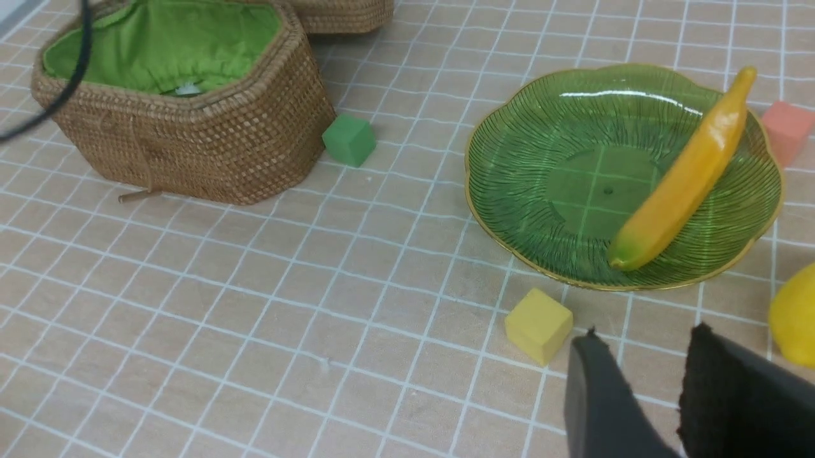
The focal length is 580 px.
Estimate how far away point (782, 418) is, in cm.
8.7
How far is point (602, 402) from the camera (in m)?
0.087
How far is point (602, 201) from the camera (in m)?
0.505
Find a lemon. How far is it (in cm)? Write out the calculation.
Position in the image: (793, 303)
Edges: (791, 278), (791, 362)
Span in pixels = 362 - 278 = 84 px
Physical span: about 5.4 cm
Distance = focal length * physical span / span in pixels = 580 * 5.4 / 84 = 37.3 cm
